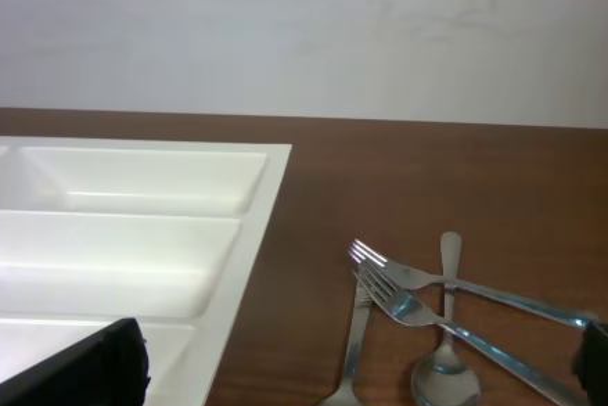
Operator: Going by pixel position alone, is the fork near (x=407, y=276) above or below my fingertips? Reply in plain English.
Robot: In the image, the fork near (x=407, y=276) is above the fingertips.
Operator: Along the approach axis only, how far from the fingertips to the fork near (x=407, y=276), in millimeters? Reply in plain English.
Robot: Only counting the approach direction, the fork near (x=407, y=276) is forward of the fingertip plane by 218 millimeters.
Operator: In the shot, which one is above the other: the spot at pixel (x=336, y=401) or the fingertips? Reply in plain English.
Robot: The fingertips appear above the spot at pixel (x=336, y=401) in the shot.
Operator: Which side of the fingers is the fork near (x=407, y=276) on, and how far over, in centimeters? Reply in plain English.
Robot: To line the gripper up with the fork near (x=407, y=276), it needs to move 3.5 centimeters right.
